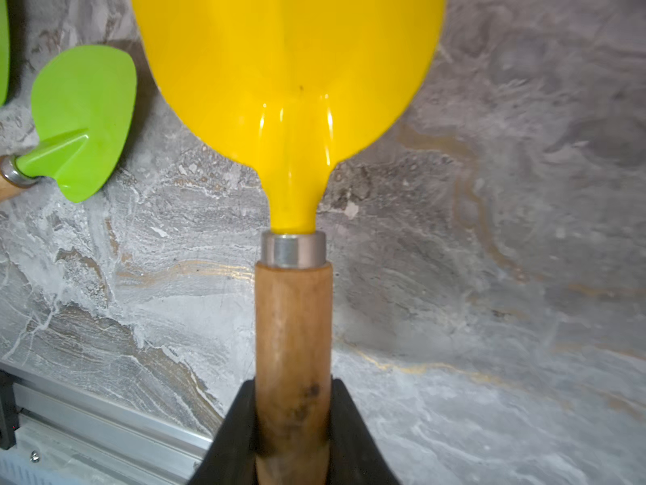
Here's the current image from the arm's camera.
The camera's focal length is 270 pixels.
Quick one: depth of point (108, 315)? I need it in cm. approximately 17.5cm
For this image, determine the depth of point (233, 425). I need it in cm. approximately 6.9cm
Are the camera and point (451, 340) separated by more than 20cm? no
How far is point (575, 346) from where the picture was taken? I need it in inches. approximately 4.7in
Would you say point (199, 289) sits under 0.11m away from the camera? no
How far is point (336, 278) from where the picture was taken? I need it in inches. approximately 5.3in
